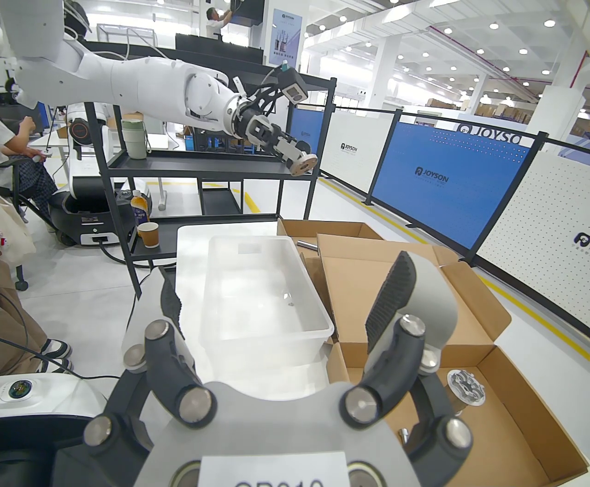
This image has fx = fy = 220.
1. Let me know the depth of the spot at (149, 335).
around 74mm
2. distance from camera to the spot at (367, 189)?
around 3032mm
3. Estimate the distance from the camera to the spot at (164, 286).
around 94mm
